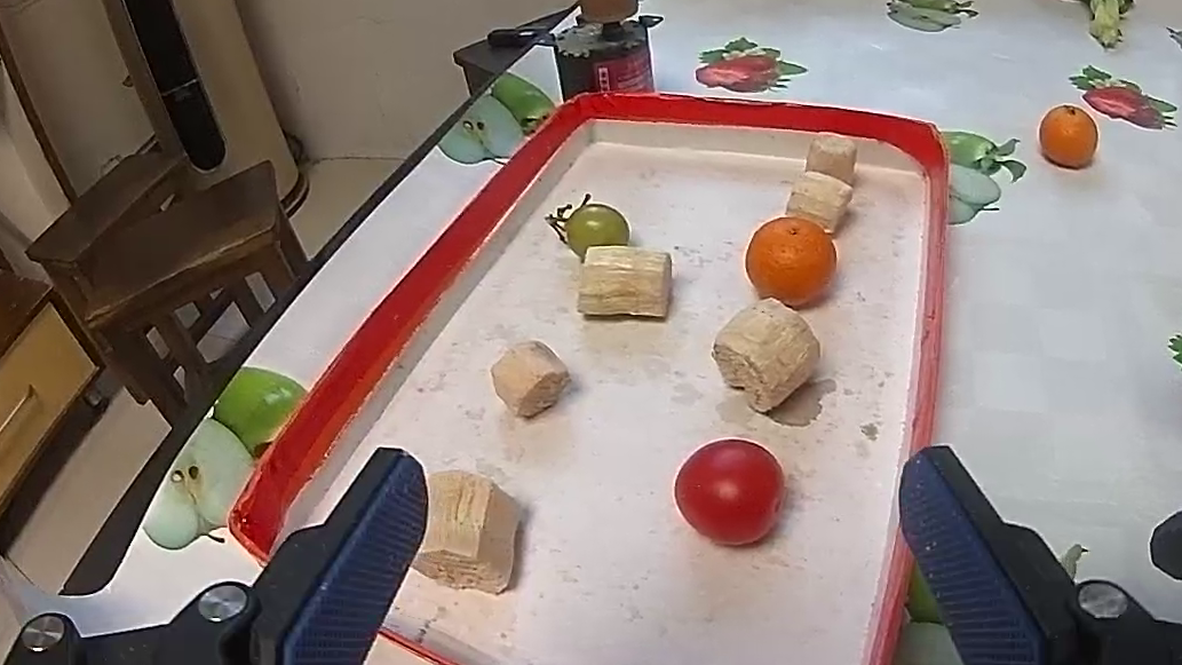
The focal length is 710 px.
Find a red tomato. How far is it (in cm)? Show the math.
Position in the image: (729, 492)
Edges: (681, 465), (781, 516)
Size in the image = √((781 - 681)² + (516 - 465)²) = 112 px
Real size ≈ 3.3 cm
Distance = focal length × real size / size in the image = 710 × 3.3 / 112 = 20.9 cm
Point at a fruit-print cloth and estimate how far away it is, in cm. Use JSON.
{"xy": [1099, 250], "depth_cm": 29.2}
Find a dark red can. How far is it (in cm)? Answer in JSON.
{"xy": [607, 55], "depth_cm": 39.0}
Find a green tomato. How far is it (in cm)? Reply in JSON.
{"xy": [597, 227], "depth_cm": 30.9}
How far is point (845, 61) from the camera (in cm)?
47.1
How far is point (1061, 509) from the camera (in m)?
0.198
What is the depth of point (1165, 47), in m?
0.465
